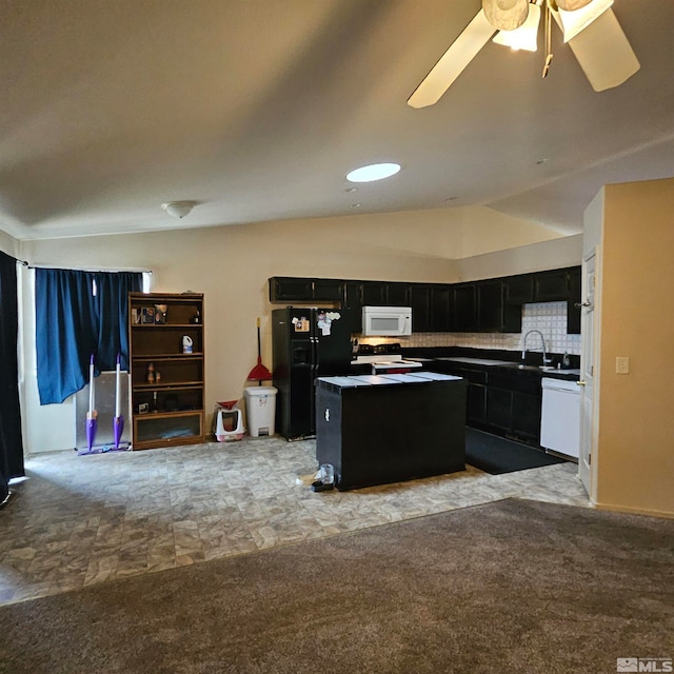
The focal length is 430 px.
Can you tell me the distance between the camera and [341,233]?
20.0 ft

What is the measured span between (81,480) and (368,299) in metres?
3.89

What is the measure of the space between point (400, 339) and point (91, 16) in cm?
573

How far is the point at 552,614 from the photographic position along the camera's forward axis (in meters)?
2.07

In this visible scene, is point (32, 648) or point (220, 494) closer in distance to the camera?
point (32, 648)

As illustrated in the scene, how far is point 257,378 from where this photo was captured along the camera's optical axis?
5.59 meters

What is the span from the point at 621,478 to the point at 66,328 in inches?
213

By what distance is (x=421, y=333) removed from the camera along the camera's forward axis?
6.73 m

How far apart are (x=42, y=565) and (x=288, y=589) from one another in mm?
1452

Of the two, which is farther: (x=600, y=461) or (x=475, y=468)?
(x=475, y=468)

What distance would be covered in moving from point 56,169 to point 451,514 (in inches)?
129

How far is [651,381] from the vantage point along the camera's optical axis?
3.10m

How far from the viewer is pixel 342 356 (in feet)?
17.8

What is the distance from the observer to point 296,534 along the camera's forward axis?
9.33 ft

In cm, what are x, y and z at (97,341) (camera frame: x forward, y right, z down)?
(491, -272, 5)

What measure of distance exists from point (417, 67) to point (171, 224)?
11.2 feet

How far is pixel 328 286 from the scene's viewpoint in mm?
5738

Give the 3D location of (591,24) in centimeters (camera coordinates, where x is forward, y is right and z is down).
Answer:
(158, 93, -114)

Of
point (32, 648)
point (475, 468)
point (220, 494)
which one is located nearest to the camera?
point (32, 648)

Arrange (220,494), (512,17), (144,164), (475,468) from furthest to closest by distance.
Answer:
(475,468)
(220,494)
(144,164)
(512,17)

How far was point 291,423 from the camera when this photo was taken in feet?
16.9

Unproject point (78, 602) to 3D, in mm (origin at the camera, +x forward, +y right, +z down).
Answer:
(2150, -1286, 1322)

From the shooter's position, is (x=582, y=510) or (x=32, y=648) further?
(x=582, y=510)
